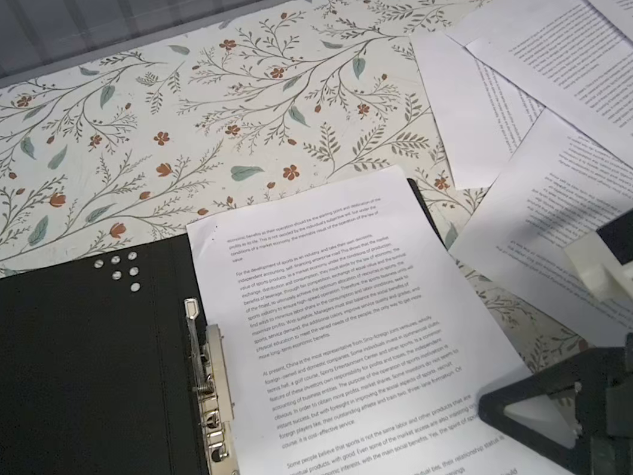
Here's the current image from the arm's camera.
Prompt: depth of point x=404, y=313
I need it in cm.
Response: ~33 centimeters.

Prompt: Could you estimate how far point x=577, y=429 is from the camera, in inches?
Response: ~9 inches.

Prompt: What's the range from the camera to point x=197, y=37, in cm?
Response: ~50 centimeters.

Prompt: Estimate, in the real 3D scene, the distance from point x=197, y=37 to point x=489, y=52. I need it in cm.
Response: ~34 centimeters.

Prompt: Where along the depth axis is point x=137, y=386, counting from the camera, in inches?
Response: ~11 inches.

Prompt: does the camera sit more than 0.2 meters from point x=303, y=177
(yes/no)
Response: Yes.

